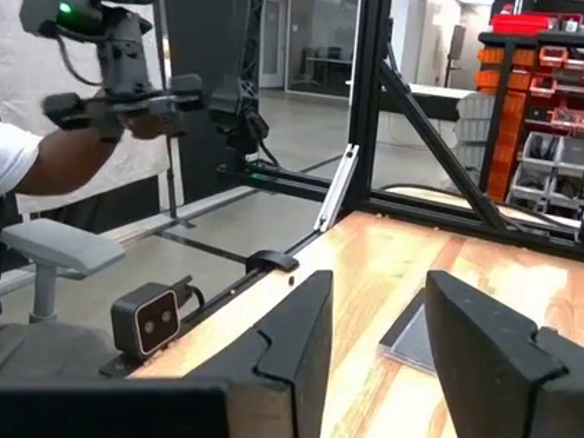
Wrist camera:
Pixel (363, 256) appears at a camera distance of 57.3 centimeters.
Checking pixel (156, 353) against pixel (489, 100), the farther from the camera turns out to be pixel (489, 100).
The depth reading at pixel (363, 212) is 72.0 centimeters.
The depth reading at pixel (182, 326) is 42.8 centimeters.
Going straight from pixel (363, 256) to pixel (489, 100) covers 188.4 centimeters.
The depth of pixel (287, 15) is 432.6 centimeters.
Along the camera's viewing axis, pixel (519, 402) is 6.0 centimeters out.
